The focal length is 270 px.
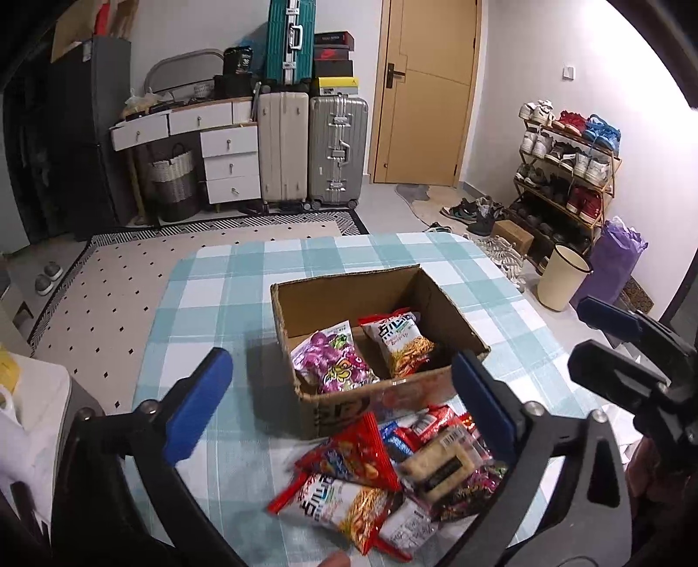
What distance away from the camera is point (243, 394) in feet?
1.004

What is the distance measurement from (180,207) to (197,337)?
1588 mm

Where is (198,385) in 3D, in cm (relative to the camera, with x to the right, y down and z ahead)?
(-5.0, 3.8, 7.7)

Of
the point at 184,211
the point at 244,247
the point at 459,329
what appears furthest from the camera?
the point at 184,211

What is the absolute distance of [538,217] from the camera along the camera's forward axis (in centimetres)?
142.5

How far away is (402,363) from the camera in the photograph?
1.013 ft

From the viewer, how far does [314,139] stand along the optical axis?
1.486m

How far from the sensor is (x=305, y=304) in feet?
1.143

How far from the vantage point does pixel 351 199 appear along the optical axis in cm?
177.9

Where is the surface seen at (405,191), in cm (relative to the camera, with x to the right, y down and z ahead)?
(54.6, -72.9, 223.2)

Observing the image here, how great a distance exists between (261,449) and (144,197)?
2.107 meters

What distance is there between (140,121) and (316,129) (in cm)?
114.1

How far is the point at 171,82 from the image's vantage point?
127.4 cm

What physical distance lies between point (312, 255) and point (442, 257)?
29.4cm

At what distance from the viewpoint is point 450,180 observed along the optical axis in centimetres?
253.5

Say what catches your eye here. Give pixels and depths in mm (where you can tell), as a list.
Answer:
- teal checked tablecloth (209,279): 476 mm
- red-and-white noodle snack bag (399,338): 329 mm
- purple candy bag (333,361): 292 mm
- cream bin (560,279): 1064 mm
- open cardboard box (349,279): 346 mm
- shoe rack (567,166)

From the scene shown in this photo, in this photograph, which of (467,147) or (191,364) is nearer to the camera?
(191,364)

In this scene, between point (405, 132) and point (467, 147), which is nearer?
point (405, 132)
